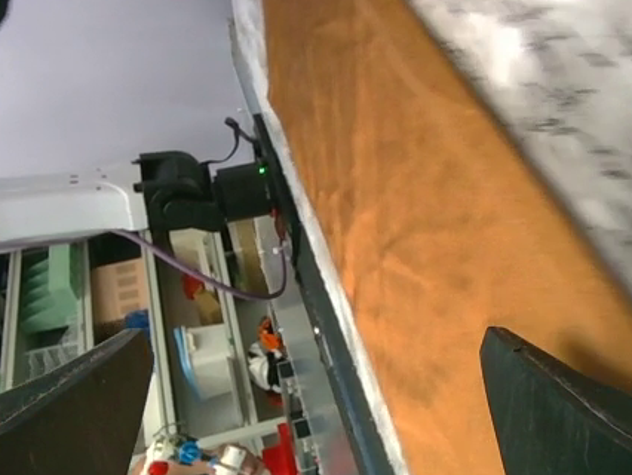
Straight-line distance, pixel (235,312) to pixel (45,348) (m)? 0.85
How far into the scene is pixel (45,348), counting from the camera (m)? 2.59
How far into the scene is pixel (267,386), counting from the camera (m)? 2.35
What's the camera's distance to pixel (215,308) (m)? 2.71
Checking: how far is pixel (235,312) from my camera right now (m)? 2.65
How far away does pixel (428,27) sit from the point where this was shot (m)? 0.18
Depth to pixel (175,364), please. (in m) 2.54
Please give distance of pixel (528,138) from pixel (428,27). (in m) 0.06
